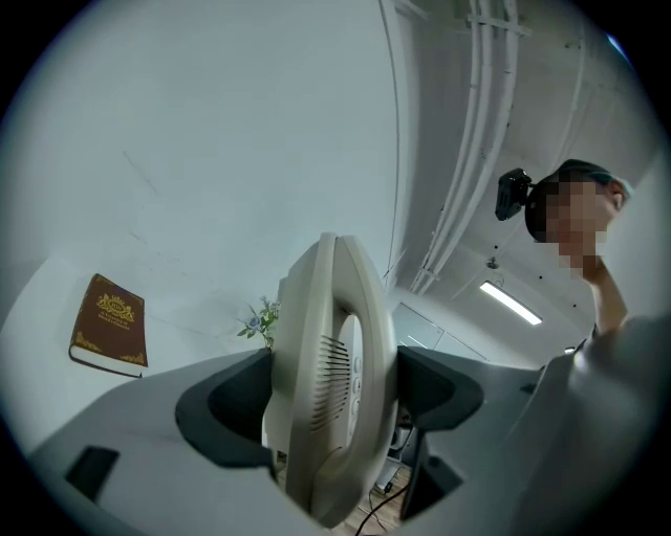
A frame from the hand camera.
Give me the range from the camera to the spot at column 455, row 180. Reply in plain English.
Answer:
The spot at column 455, row 180 sits about 109.2 centimeters away.
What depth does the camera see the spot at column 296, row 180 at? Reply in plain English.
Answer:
Around 48.2 centimeters.
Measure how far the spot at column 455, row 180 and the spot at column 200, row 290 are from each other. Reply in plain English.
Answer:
About 185.2 centimeters.
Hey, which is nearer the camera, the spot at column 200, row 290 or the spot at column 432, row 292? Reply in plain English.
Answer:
The spot at column 200, row 290 is nearer.
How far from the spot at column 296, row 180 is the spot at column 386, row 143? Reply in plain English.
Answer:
Around 61.3 centimeters.
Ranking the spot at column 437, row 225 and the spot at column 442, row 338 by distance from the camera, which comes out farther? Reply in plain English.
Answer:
That's the spot at column 442, row 338.
